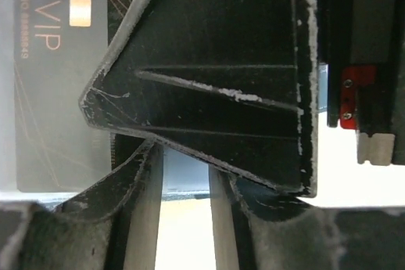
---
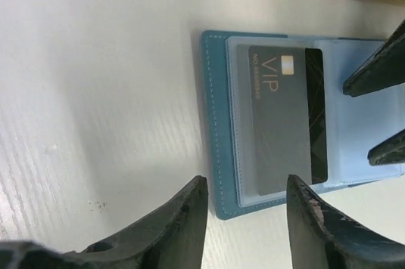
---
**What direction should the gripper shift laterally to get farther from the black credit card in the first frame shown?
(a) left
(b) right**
b

